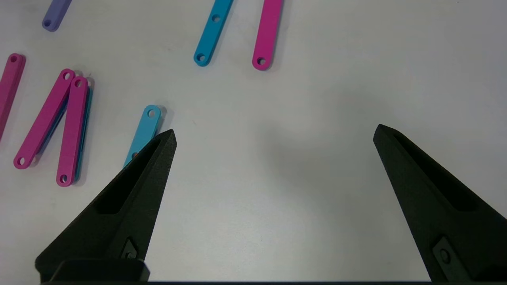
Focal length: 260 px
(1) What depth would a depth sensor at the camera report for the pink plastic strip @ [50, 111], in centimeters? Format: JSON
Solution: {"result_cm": 30.1}
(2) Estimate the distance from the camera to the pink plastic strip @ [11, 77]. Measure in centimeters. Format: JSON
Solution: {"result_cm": 32.2}
